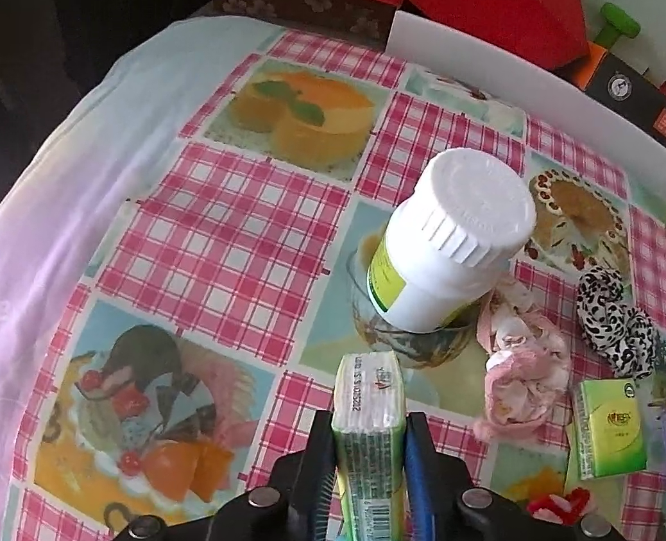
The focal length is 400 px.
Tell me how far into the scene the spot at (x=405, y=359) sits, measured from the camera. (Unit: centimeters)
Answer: Approx. 21.1 centimeters
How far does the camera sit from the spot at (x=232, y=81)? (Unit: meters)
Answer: Approx. 0.290 meters
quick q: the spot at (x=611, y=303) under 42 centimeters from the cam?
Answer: Yes
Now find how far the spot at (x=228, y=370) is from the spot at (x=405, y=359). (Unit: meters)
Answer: Approx. 0.096 meters
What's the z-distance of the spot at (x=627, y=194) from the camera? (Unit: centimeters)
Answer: Approx. 30.1 centimeters
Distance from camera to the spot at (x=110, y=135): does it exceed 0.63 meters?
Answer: No
